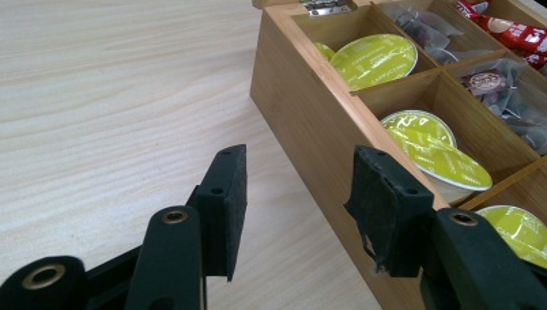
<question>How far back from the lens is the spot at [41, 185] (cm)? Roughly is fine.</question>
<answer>17</answer>
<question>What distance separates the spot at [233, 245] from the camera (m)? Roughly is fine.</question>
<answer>0.08</answer>
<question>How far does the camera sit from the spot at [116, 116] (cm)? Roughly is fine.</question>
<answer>20</answer>
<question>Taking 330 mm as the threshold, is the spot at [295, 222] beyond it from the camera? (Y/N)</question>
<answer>N</answer>
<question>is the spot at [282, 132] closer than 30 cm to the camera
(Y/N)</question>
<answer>Y</answer>
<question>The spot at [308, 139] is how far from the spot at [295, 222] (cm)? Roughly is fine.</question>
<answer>5</answer>
